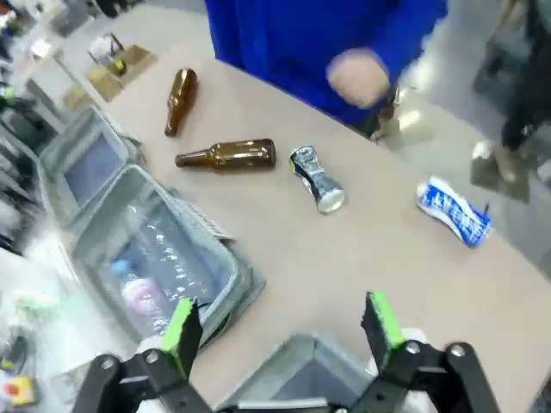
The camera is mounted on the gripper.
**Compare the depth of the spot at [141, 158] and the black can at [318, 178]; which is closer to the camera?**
Closer: the black can at [318, 178]

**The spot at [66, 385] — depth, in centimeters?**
Looks like 49.5 cm.

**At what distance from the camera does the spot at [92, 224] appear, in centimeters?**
Maybe 48.6 cm.

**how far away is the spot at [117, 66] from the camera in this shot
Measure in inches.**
It's roughly 82.8 in from the lens.

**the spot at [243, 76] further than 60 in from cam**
No

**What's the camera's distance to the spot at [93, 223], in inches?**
It's 19.2 in away.

